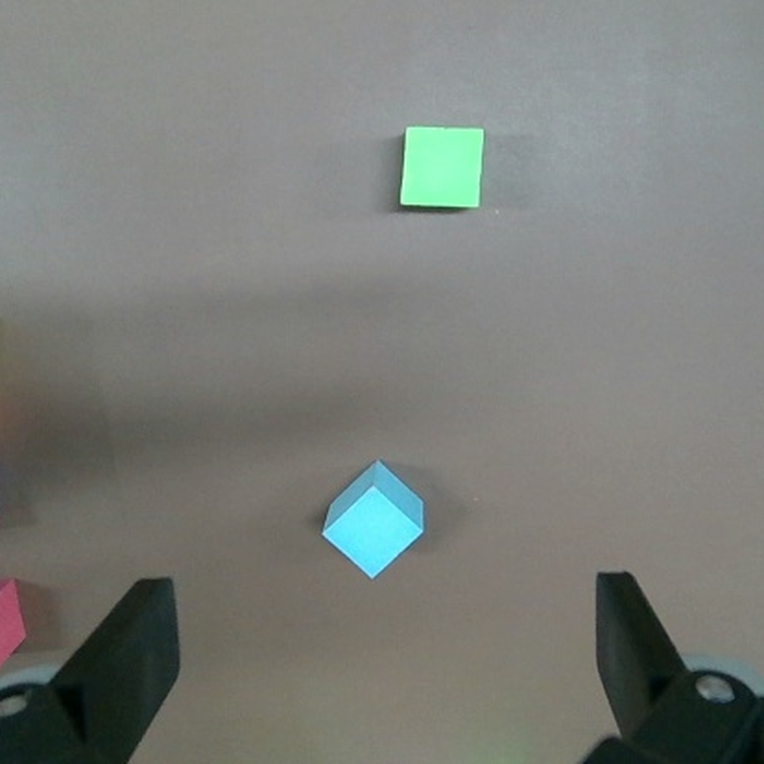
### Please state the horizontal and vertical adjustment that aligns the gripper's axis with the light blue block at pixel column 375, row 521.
left 1.4 inches / down 6.0 inches

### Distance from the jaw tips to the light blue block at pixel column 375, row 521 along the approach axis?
16.2 inches

